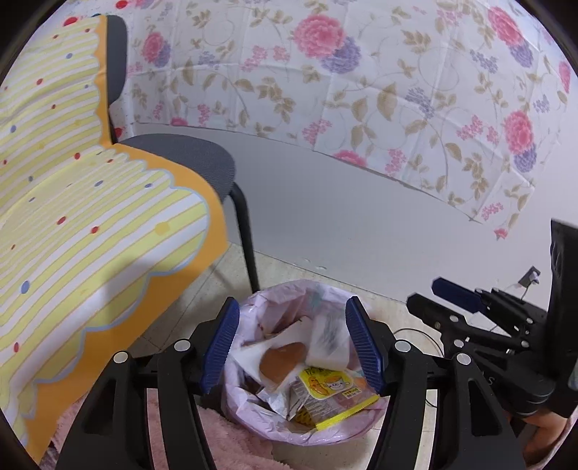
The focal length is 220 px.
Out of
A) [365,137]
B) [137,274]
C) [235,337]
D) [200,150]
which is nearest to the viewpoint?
[137,274]

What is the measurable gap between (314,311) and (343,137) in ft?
1.21

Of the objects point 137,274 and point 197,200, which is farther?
point 197,200

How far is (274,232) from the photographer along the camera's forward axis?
0.69 meters

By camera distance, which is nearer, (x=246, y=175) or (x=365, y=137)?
(x=365, y=137)

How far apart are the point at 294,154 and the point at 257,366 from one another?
45.2cm

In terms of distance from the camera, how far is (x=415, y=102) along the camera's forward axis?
0.33 meters

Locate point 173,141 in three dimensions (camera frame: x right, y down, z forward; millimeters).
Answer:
(-184, -163, 286)

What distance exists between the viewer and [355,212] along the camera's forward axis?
55.2cm

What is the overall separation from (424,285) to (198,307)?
0.71 m

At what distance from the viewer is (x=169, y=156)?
25.0 centimetres

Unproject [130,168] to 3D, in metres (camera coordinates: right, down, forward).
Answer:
(-0.215, -0.104, 0.227)

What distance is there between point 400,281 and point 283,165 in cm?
50.3

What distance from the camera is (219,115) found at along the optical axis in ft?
1.58

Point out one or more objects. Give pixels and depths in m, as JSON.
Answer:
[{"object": "pink-lined trash bin", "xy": [347, 432], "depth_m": 0.219}]

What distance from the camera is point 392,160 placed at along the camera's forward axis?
1.418 ft

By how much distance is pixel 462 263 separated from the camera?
525 mm

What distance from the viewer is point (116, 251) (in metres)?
0.14
